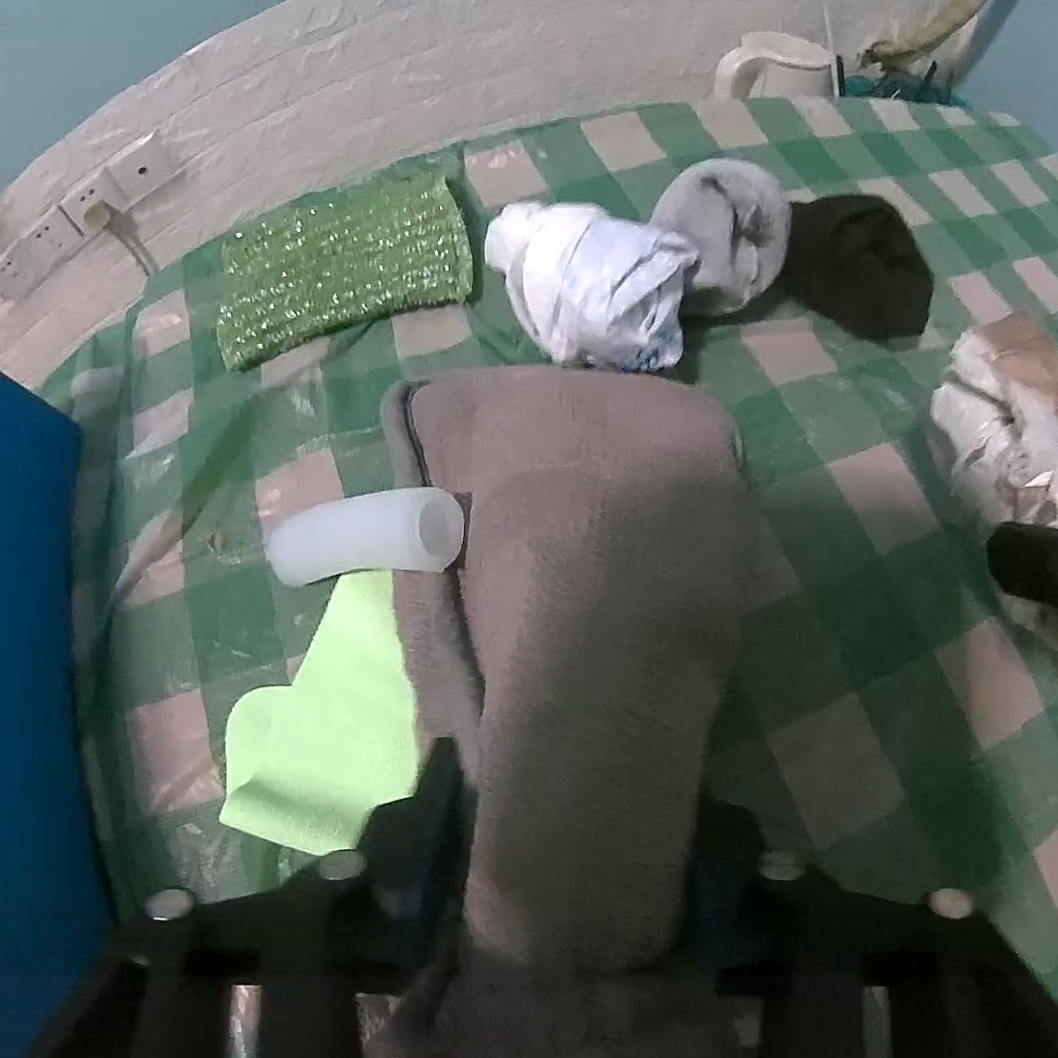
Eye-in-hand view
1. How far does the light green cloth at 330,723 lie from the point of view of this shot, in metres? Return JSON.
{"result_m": 0.155}
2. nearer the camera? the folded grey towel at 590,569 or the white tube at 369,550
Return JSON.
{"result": "folded grey towel"}
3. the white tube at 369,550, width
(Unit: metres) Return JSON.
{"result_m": 0.019}
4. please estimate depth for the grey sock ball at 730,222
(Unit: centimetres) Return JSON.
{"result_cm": 15.3}
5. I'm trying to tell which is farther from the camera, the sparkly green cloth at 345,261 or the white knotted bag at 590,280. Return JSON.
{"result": "sparkly green cloth"}
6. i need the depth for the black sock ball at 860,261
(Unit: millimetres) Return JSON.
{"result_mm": 155}
